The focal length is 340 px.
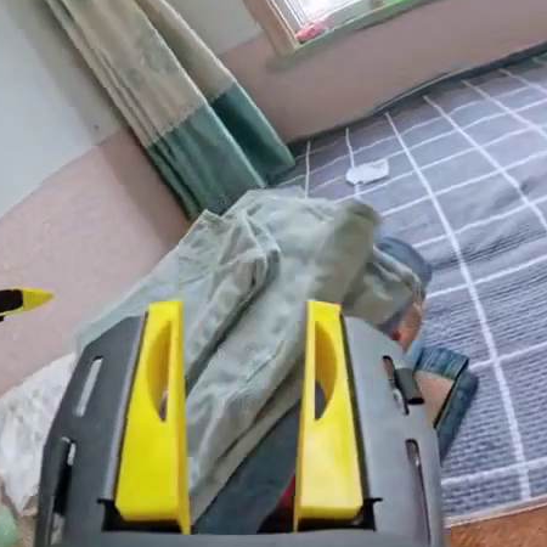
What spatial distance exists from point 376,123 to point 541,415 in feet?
3.708

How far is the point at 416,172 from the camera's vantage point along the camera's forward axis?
77.8 centimetres

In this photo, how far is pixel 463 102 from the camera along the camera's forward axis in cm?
93.8

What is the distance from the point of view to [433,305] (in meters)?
0.472

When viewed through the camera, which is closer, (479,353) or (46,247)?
(479,353)

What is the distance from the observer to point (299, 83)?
120.7 centimetres

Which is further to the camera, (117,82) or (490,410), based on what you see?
(117,82)

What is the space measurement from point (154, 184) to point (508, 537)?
1.377 meters

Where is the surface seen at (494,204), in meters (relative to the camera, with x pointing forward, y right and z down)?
(0.553, 0.406, -0.135)

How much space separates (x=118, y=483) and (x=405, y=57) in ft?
4.734

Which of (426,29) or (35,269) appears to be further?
(426,29)

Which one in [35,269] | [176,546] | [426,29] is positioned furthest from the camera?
[426,29]

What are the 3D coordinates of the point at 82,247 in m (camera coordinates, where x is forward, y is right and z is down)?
(0.837, -0.516, -0.081)

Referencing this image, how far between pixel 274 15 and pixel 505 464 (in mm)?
1414

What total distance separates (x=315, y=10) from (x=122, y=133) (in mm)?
963

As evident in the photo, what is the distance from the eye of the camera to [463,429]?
315 mm

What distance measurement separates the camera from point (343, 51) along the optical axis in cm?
111.7

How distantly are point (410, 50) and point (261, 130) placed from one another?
2.105 ft

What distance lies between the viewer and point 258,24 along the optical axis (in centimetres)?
109.7

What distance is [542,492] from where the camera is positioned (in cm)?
21.7

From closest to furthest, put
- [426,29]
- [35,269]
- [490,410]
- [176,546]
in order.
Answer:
1. [176,546]
2. [490,410]
3. [35,269]
4. [426,29]

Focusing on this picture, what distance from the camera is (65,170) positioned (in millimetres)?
857

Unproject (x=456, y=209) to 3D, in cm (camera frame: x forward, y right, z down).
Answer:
(60.1, 35.0, -12.9)
